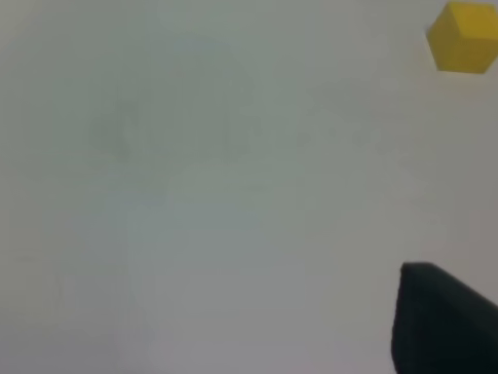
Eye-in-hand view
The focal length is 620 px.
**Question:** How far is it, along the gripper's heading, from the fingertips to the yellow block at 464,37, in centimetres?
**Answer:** 36 cm.

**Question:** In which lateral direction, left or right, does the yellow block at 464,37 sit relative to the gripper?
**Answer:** Right.

